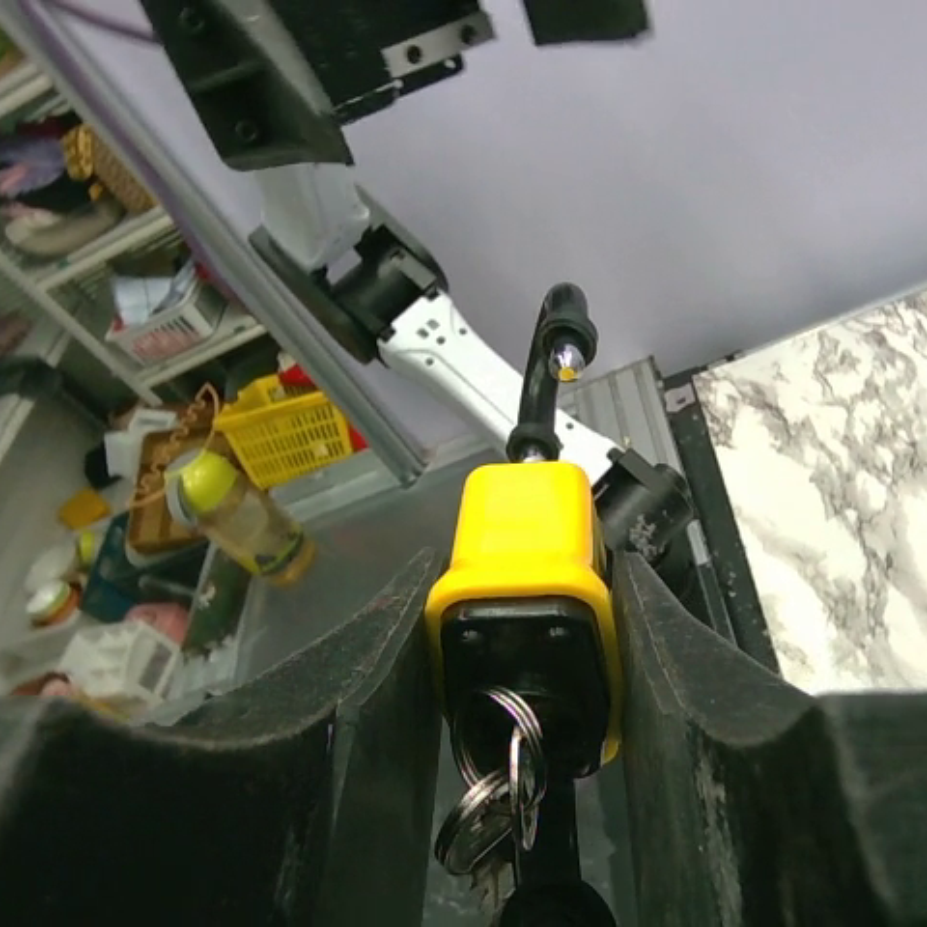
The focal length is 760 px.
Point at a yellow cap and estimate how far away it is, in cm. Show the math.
Location: (207, 477)
Edges: (183, 497), (231, 464)
Apparent span = √((231 − 183)² + (497 − 464)²) = 58 px
Actual span ≈ 5.5 cm
Depth = focal length × actual span ÷ apparent span = 760 × 5.5 ÷ 58 = 72.1 cm
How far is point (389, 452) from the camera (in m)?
0.84
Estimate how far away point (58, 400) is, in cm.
256.7
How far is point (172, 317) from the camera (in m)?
2.15
